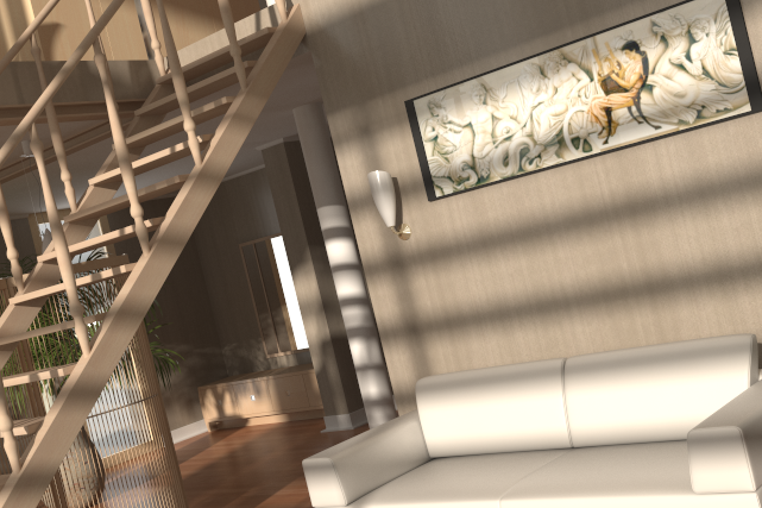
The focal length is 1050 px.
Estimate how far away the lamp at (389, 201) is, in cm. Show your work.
Edges: (378, 169), (402, 239)
Actual span ≈ 35.6 cm
Apparent span = √((402 - 378)² + (239 - 169)²) = 74 px
Distance = focal length × actual span / apparent span = 1050 × 35.6 / 74 = 505.1 cm
